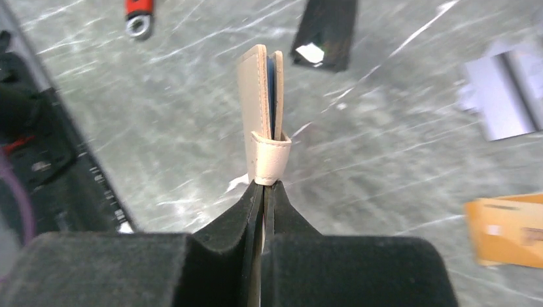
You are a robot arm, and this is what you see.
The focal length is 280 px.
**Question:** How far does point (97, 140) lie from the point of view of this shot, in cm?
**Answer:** It's 35.3 centimeters away.

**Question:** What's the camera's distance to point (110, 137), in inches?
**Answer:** Maybe 13.8 inches.

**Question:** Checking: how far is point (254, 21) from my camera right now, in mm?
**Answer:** I'd estimate 347 millimeters.

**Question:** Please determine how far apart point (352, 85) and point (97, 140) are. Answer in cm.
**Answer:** I'd say 31.2 centimeters.

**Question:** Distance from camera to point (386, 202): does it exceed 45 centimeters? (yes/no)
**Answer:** No

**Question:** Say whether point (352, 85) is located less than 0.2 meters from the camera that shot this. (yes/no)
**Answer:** No

